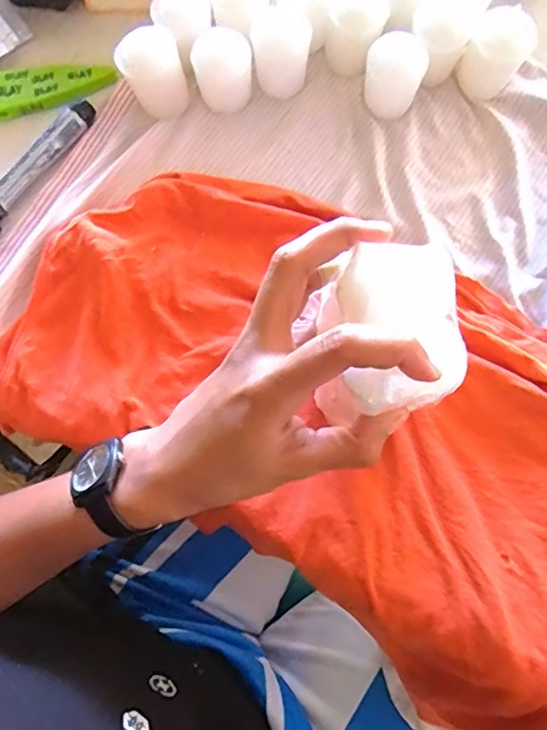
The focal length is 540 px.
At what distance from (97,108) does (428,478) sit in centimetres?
33.0

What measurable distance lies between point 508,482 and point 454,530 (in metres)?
0.04

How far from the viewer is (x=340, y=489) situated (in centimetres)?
31.3

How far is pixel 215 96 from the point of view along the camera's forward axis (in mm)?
365

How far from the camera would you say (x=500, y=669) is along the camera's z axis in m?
0.29

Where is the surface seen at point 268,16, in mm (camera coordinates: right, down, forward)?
(-3, -226, 354)

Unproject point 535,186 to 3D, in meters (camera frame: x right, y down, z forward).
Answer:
(0.177, -0.120, 0.368)

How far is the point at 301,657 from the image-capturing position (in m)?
0.46

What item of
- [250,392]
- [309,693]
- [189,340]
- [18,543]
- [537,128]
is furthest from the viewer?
[309,693]

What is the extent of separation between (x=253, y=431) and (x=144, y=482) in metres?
0.07

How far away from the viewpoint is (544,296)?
343mm

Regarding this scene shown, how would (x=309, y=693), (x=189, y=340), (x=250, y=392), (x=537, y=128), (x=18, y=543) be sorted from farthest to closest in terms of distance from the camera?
1. (x=309, y=693)
2. (x=537, y=128)
3. (x=189, y=340)
4. (x=18, y=543)
5. (x=250, y=392)

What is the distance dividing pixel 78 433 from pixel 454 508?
22.5 centimetres

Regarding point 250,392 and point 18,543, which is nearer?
point 250,392

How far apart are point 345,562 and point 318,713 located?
0.674 ft

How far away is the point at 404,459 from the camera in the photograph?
0.32 meters

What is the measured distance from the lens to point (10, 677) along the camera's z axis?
0.27 metres

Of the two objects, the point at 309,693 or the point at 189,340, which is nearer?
the point at 189,340

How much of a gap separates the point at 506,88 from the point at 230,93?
19.2cm

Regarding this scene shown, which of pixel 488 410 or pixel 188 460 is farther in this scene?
pixel 488 410

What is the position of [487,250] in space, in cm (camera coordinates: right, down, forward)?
(14.0, -7.5, 35.5)

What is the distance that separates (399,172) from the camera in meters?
0.37

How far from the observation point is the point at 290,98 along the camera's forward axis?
1.266 ft
